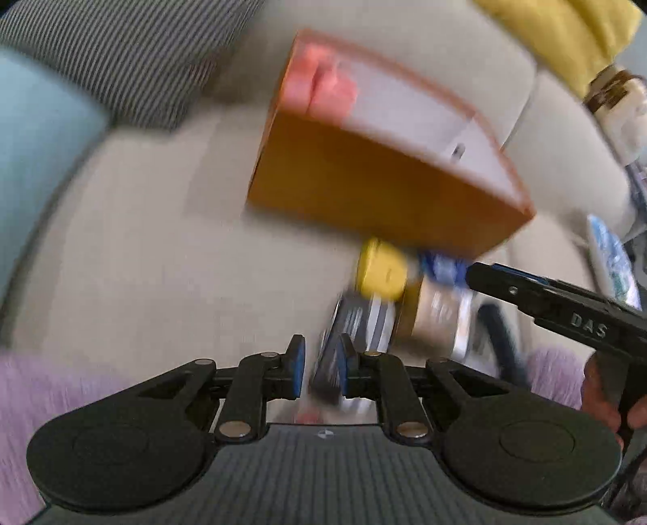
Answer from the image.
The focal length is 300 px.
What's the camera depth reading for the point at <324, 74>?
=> 0.31 m
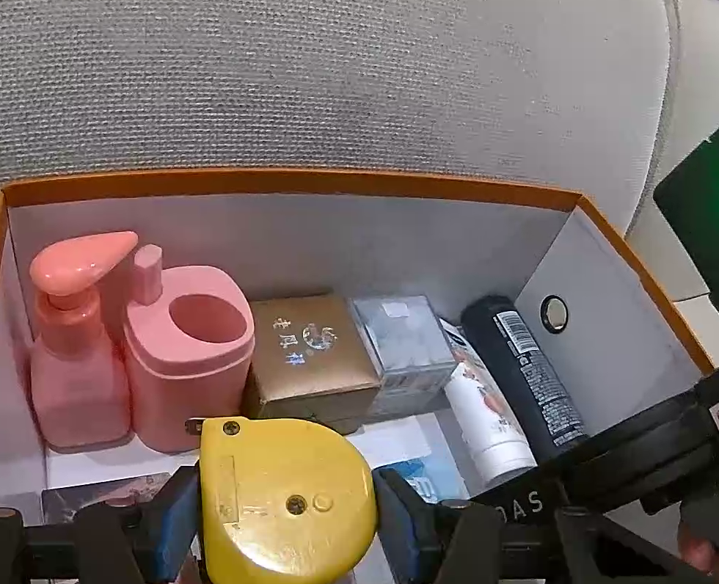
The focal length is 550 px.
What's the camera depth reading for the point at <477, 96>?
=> 0.26 m
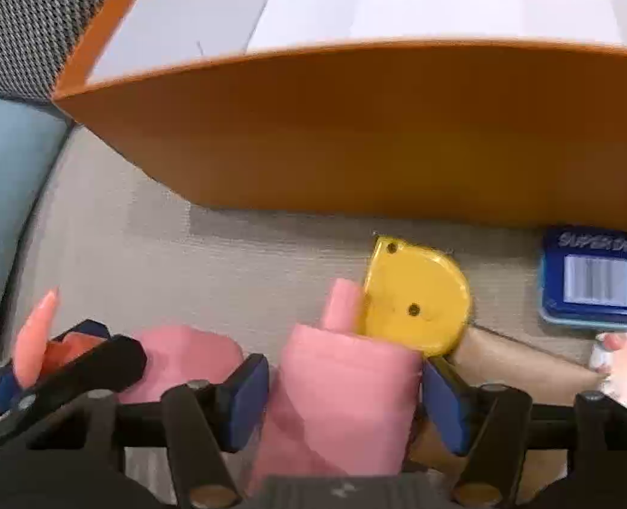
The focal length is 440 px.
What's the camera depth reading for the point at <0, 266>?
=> 0.30 m
